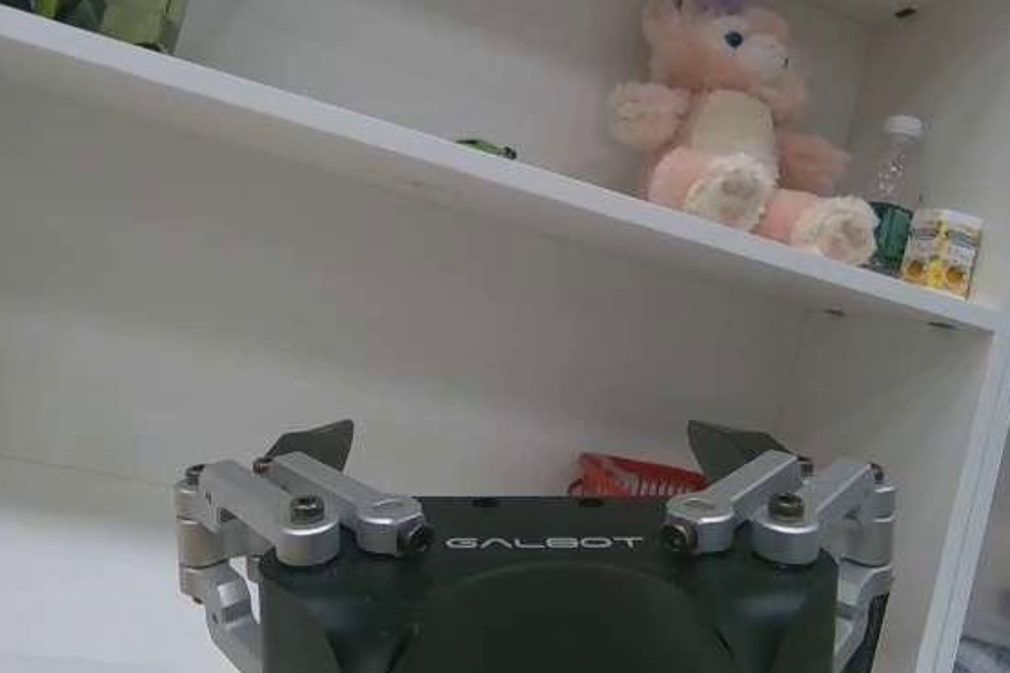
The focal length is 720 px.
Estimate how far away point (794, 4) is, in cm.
81.4
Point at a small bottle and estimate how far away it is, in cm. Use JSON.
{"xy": [892, 191], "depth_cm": 69.1}
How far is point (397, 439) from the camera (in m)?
0.73
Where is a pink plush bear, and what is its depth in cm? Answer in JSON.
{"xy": [723, 100], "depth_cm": 66.4}
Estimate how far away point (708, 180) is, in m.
0.55
